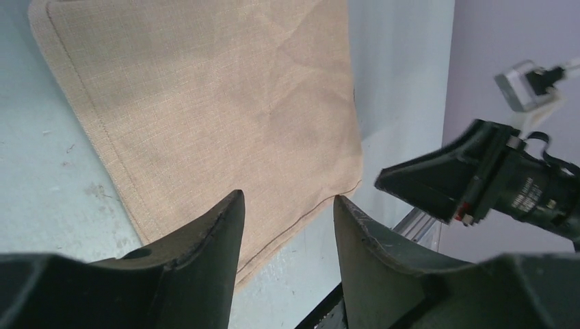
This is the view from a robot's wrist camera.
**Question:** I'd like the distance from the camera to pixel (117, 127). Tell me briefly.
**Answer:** The depth at pixel (117, 127) is 18.4 cm.

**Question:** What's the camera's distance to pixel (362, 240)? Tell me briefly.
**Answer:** Pixel (362, 240) has a depth from the camera of 8.9 cm.

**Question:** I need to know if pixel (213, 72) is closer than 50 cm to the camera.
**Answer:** yes

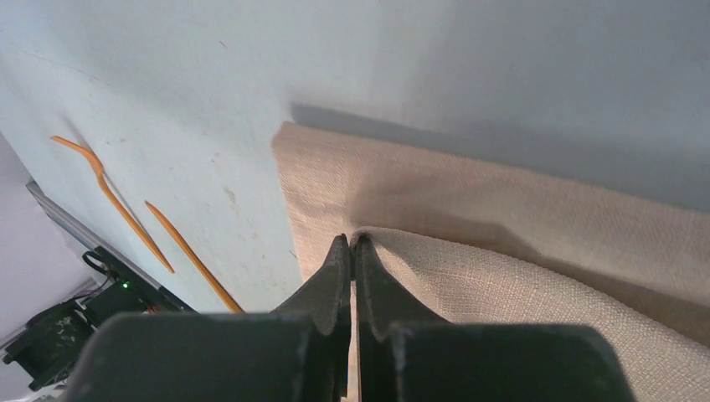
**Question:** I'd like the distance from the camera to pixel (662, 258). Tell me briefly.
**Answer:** The depth at pixel (662, 258) is 10.0 cm.

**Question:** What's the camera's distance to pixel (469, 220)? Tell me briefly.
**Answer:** Pixel (469, 220) has a depth from the camera of 12.9 cm.

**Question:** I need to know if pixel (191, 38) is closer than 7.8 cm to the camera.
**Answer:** no

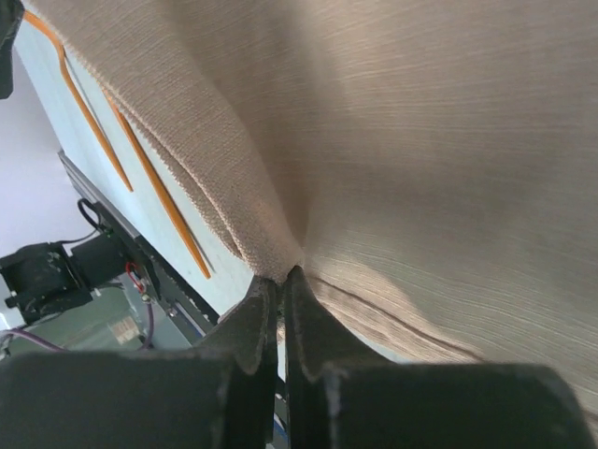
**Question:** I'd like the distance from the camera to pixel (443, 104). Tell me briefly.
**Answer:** The depth at pixel (443, 104) is 9.0 cm.

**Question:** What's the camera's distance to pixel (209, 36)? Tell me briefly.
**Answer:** Pixel (209, 36) has a depth from the camera of 13.7 cm.

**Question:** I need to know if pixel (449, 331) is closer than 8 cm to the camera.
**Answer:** no

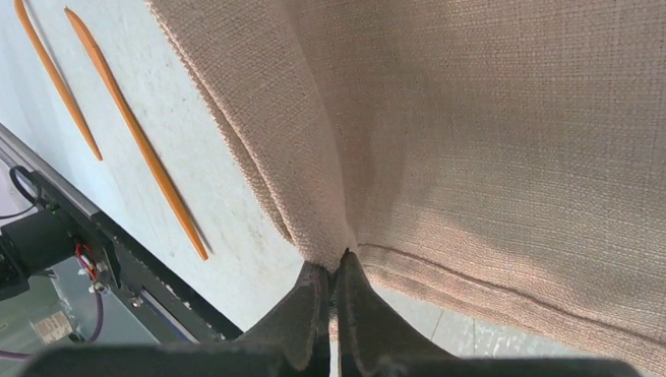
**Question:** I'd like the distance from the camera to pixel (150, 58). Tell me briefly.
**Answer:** The depth at pixel (150, 58) is 24.7 cm.

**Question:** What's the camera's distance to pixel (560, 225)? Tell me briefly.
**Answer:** Pixel (560, 225) has a depth from the camera of 12.6 cm.

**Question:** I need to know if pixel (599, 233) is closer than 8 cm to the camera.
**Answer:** no

